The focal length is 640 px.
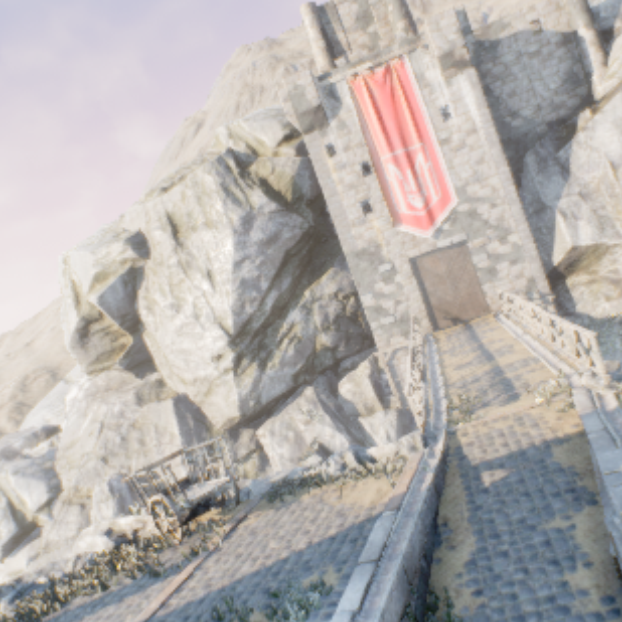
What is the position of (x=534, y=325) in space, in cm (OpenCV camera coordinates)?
(778, 48, 2257)

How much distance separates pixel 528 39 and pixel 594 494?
2931 cm

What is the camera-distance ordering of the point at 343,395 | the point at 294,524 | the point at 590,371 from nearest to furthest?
the point at 294,524 < the point at 590,371 < the point at 343,395

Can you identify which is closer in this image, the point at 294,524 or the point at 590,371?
the point at 294,524

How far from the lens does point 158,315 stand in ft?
123

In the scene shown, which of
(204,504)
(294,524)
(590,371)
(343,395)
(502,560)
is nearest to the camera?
(502,560)

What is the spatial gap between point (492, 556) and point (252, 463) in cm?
2464

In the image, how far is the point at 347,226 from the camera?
109 feet

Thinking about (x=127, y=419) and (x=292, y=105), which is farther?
(x=127, y=419)

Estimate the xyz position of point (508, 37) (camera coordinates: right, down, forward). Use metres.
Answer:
(10.37, -14.45, 34.03)

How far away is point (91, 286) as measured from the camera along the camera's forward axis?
39567 millimetres

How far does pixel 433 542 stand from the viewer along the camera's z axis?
11559mm

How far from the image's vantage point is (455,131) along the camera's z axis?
32032 mm

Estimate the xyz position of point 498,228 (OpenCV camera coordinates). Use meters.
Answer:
(9.29, -4.12, 32.14)

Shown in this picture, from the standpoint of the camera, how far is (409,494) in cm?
1219

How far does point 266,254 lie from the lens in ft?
113

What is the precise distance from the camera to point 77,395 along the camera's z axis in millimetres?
41473

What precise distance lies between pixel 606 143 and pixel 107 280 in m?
28.7

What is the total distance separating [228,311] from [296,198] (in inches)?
289

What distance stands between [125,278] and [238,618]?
3166cm

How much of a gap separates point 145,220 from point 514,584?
111 ft

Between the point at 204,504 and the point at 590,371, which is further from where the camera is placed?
the point at 204,504

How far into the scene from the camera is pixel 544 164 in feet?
110
